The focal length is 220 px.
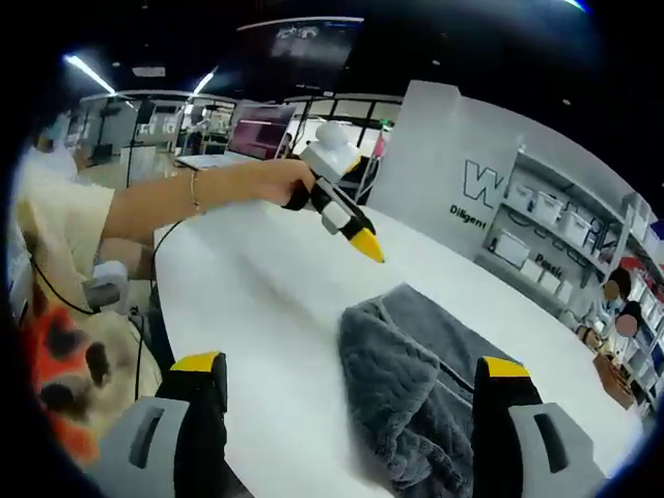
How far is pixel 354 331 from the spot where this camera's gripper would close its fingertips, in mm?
171

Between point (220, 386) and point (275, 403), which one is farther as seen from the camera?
point (275, 403)

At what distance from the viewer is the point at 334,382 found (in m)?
0.231

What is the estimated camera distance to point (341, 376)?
24.2cm

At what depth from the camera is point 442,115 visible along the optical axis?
220.7cm

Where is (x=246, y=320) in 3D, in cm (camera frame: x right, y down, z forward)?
(-13.3, 8.5, 27.3)

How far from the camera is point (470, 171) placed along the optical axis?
224.4cm

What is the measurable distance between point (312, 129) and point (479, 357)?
510.2 centimetres

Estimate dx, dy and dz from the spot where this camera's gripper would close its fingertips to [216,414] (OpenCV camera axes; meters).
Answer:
(-0.057, 0.001, -0.074)

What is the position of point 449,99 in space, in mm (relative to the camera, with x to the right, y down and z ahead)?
(1405, -2093, 2073)

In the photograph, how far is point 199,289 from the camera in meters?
0.286

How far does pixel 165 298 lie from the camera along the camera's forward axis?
0.783 ft

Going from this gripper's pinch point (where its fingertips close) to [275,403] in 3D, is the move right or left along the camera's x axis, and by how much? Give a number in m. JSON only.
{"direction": "left", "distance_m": 0.080}

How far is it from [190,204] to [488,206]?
2.817 m

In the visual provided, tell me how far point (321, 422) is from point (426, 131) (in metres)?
3.064

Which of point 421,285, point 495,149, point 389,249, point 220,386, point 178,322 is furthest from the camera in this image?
point 495,149

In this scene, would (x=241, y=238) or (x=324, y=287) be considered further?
(x=241, y=238)

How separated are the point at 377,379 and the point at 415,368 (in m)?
0.051

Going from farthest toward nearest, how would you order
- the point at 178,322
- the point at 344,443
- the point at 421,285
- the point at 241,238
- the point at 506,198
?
the point at 506,198 → the point at 421,285 → the point at 241,238 → the point at 178,322 → the point at 344,443

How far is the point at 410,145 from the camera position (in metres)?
2.529

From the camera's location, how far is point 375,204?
292.7cm

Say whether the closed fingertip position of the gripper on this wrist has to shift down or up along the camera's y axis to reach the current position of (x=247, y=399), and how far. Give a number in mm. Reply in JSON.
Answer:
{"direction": "down", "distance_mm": 88}

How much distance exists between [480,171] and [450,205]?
61.5 centimetres

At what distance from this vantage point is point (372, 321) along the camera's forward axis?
0.298 meters

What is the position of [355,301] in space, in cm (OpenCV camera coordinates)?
(2.3, 8.0, 40.1)

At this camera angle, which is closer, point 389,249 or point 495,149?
point 389,249

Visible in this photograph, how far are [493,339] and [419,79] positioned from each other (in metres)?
3.358
